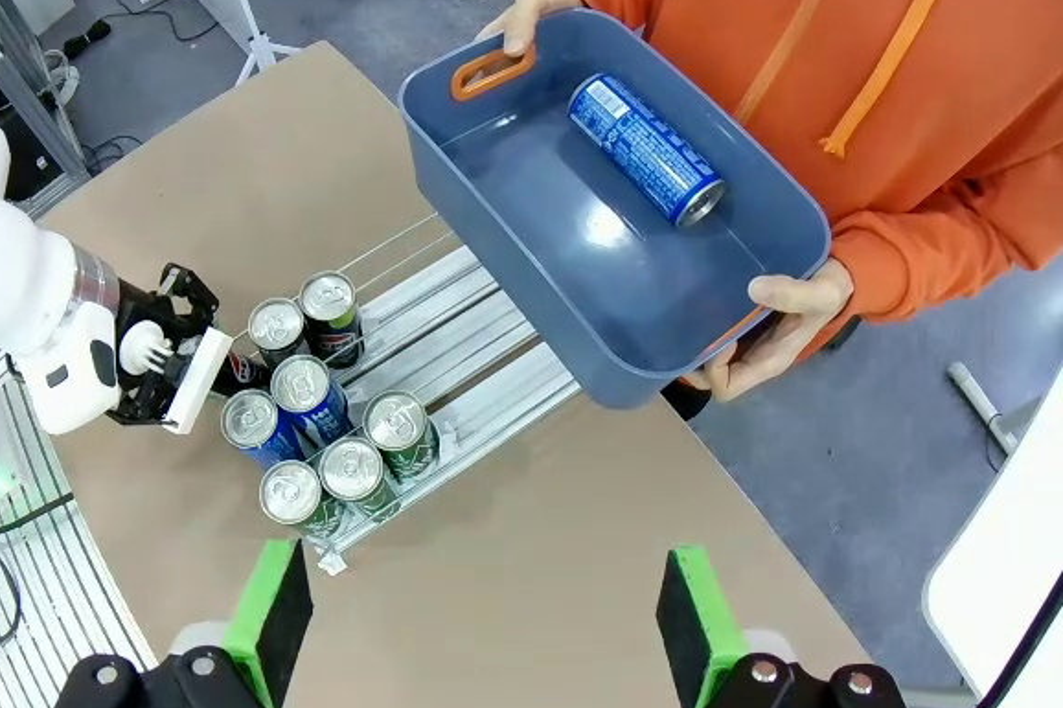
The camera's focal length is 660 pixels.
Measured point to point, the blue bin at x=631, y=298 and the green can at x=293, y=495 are 0.31 m apart.
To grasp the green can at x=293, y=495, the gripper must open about 0.05 m.
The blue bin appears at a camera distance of 0.49 m.
